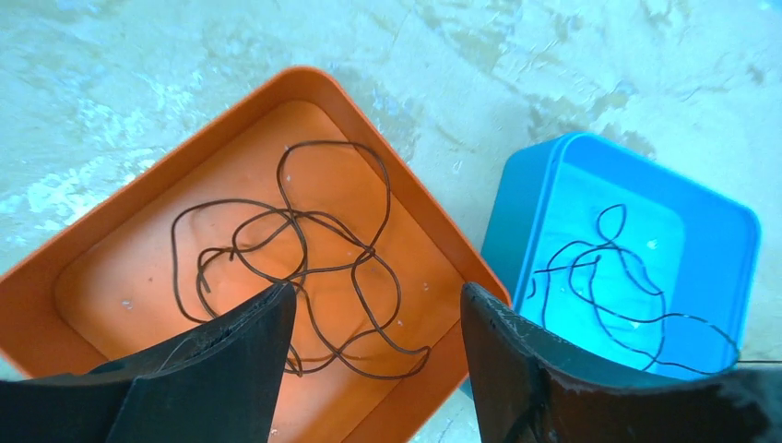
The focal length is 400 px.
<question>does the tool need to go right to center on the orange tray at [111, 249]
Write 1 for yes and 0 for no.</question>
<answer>0</answer>
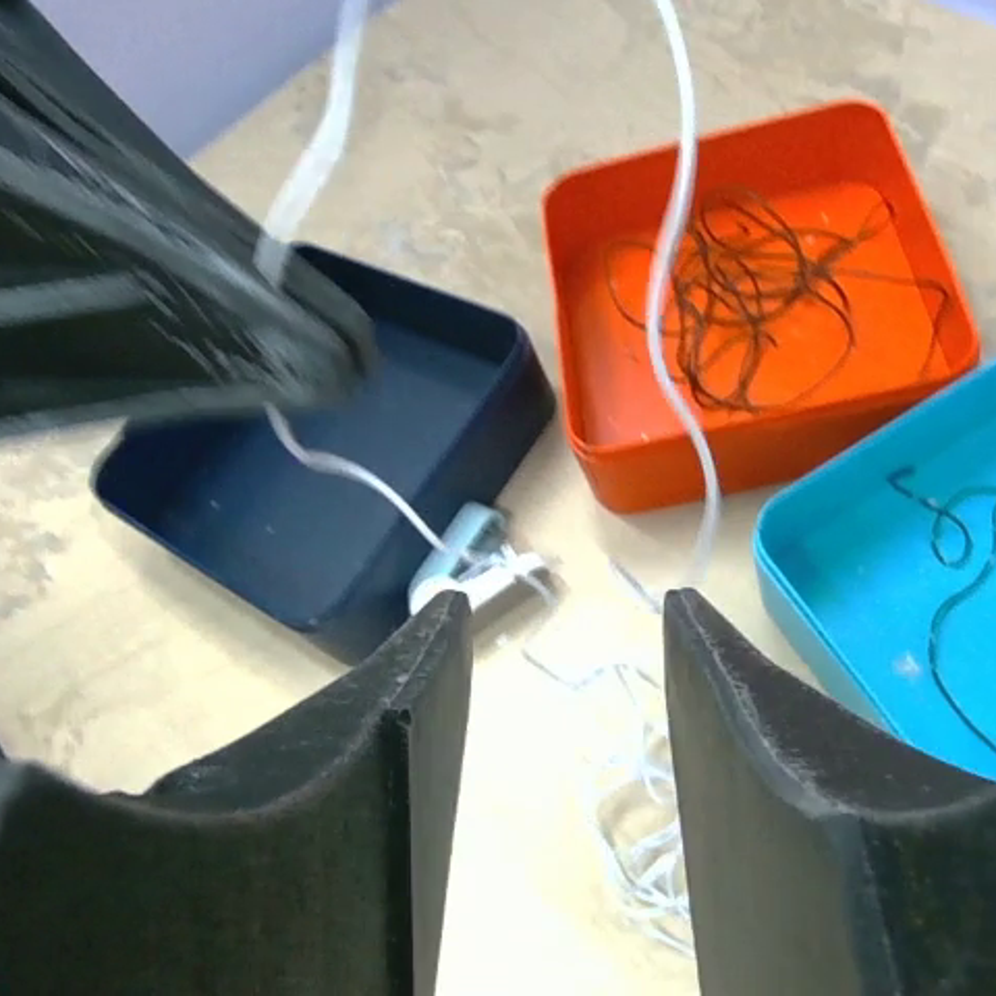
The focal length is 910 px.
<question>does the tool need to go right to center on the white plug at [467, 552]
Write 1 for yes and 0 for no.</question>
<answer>0</answer>
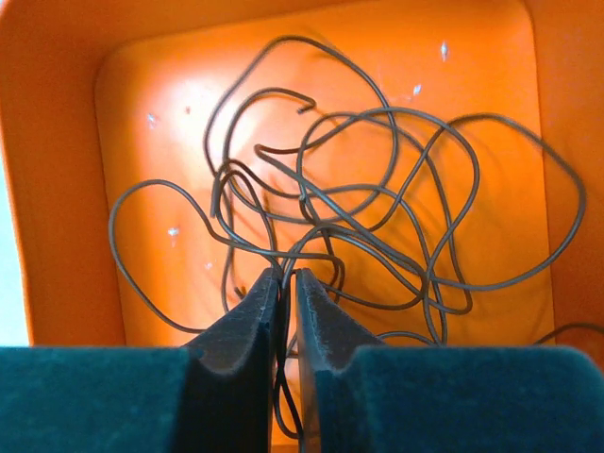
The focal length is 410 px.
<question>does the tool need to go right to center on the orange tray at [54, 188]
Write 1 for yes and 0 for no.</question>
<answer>0</answer>
